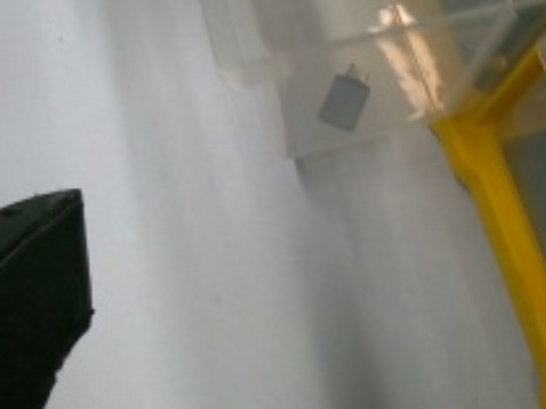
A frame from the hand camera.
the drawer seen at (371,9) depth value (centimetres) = 26.1
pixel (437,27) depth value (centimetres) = 14.0
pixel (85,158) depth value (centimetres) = 24.0
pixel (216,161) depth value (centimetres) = 24.0
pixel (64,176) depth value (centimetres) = 23.7
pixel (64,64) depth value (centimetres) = 25.1
